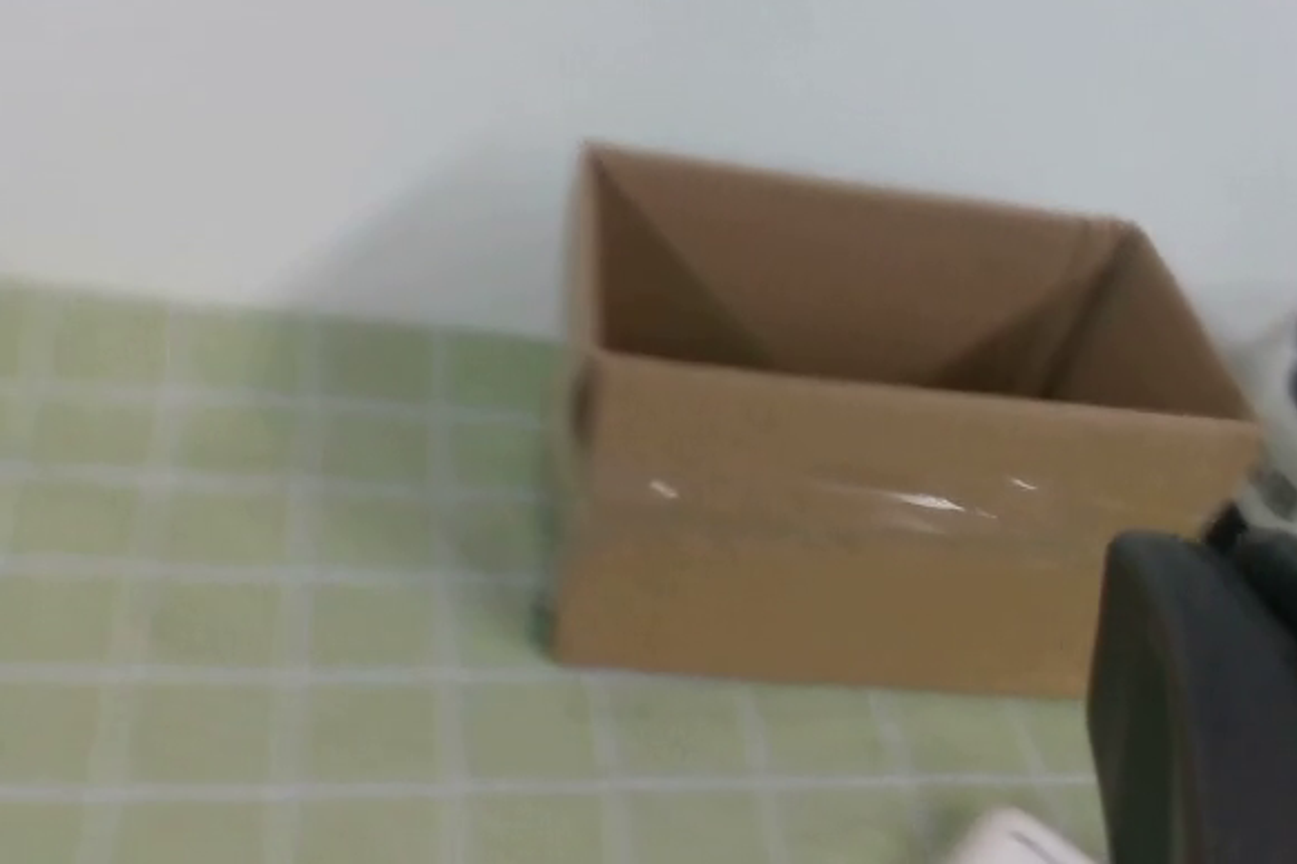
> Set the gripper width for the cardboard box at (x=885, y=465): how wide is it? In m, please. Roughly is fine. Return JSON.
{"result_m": 0.20}
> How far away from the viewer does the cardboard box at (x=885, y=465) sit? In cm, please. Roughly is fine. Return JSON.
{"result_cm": 39}
